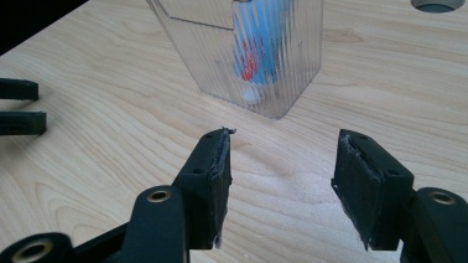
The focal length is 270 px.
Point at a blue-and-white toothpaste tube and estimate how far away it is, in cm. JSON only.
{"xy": [259, 19], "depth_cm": 15.3}
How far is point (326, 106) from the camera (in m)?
0.228
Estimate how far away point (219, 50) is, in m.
0.194
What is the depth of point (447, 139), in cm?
18.8
